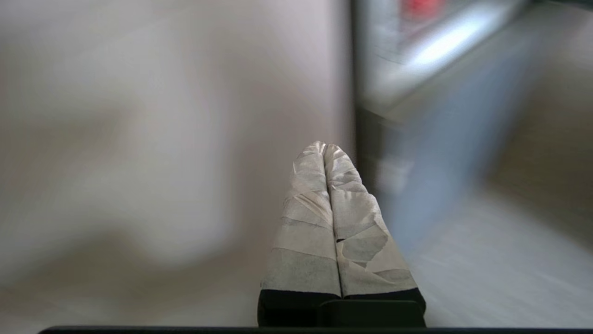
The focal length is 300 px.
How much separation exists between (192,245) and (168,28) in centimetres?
32.8

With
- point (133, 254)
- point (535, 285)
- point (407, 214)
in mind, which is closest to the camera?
point (133, 254)

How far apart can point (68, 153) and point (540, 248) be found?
1.438 meters

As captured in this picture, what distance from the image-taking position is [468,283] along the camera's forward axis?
1084mm

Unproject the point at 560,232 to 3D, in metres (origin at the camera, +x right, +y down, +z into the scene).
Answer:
(1.007, 0.240, 1.145)

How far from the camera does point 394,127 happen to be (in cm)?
52.5

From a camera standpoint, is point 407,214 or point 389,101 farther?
point 407,214

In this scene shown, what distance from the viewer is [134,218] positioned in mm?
382

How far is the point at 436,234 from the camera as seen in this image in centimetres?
122.1

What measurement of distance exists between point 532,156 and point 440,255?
27.06 inches

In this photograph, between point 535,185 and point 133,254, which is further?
point 535,185

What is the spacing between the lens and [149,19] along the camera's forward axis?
268 mm

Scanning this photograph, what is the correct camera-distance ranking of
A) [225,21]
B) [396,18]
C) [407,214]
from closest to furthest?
[225,21]
[396,18]
[407,214]

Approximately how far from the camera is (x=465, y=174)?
1.009m

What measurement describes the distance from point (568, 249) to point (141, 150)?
1.436 metres

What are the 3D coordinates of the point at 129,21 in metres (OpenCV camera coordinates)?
(-0.145, -0.129, 0.260)

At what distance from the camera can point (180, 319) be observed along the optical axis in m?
0.587

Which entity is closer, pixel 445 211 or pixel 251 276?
pixel 251 276

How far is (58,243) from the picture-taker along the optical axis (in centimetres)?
33.5

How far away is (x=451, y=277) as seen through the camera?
3.638 feet

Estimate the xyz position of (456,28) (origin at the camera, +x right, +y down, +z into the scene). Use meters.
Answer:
(0.316, -0.281, 0.596)

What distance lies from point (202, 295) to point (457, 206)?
3.372 feet

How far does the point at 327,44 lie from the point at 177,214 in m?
0.319
